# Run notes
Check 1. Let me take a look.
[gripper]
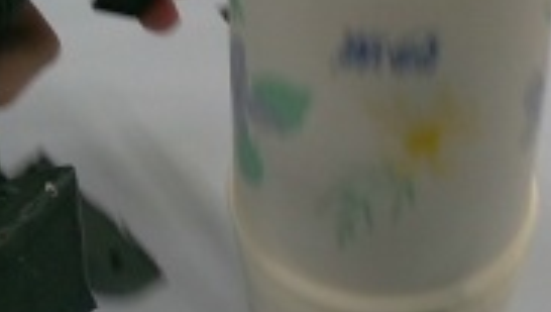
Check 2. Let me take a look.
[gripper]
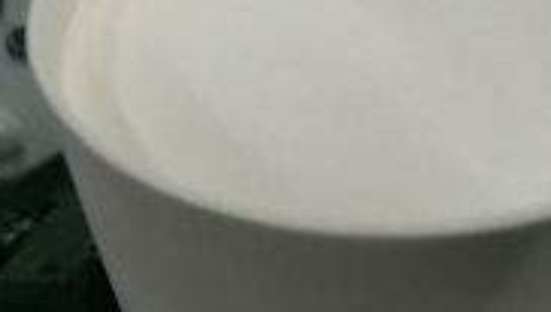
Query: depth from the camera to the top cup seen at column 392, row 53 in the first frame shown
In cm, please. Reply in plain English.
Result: The camera is 11.0 cm from the top cup seen at column 392, row 53 in the first frame shown.
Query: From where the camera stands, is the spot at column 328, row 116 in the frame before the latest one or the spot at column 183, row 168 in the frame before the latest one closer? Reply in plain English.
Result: The spot at column 328, row 116 in the frame before the latest one is the nearer one.
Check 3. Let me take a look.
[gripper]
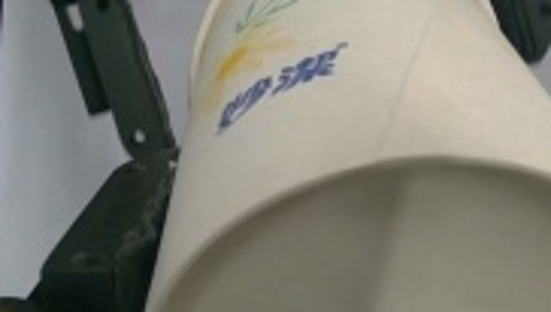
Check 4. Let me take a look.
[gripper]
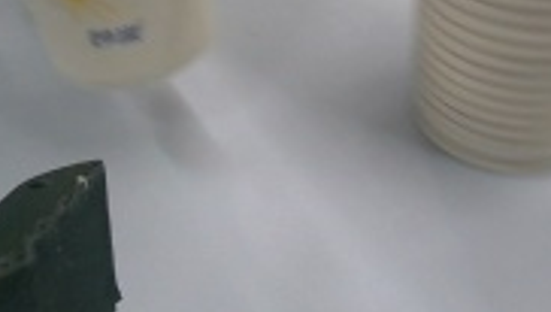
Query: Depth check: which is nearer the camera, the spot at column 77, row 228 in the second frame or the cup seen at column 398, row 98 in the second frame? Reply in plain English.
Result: The cup seen at column 398, row 98 in the second frame is nearer the lens.
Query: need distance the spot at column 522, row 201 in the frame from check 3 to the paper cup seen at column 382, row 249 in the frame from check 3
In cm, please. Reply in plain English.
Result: Looks like 1.4 cm.
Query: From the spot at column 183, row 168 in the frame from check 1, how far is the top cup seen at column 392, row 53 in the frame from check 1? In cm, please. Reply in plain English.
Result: ~20.7 cm
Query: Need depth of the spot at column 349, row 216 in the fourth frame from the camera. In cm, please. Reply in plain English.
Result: Somewhere near 20.9 cm.
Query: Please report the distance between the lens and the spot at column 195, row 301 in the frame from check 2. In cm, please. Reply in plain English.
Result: The spot at column 195, row 301 in the frame from check 2 sits about 4.8 cm away.
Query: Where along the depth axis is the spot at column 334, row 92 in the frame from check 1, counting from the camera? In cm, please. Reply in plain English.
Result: I'd estimate 11.7 cm.
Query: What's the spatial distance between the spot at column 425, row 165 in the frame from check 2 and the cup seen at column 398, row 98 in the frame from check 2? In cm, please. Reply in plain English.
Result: Roughly 0.7 cm in a straight line.
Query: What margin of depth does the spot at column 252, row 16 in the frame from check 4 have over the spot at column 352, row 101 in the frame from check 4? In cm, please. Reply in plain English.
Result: That's about 4.4 cm.
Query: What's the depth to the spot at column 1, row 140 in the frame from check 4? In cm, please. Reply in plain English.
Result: Approximately 25.2 cm.
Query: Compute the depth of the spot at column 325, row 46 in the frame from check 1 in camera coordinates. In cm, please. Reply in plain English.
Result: The spot at column 325, row 46 in the frame from check 1 sits about 11.3 cm away.
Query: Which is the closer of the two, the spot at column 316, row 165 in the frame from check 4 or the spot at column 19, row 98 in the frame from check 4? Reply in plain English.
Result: The spot at column 316, row 165 in the frame from check 4, by the look of it.
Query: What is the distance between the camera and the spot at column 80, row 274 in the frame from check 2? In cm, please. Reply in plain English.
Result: Around 6.9 cm.
